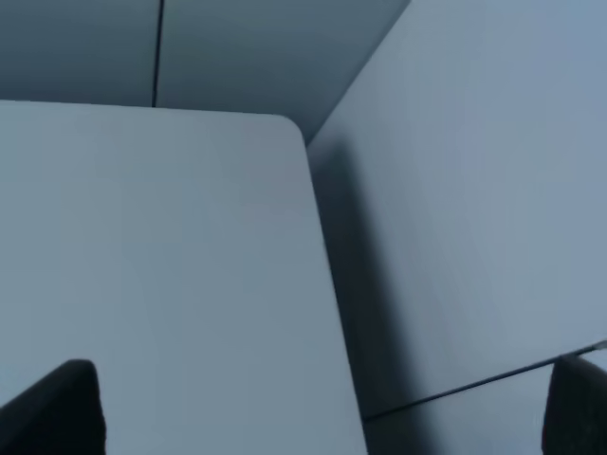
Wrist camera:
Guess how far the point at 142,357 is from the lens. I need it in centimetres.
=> about 52.9 centimetres
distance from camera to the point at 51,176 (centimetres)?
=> about 58.0 centimetres
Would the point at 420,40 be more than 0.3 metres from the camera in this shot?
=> yes
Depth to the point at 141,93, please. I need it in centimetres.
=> about 74.6 centimetres
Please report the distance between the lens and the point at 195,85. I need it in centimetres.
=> about 74.7 centimetres
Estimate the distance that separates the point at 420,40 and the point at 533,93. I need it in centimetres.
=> about 18.7 centimetres
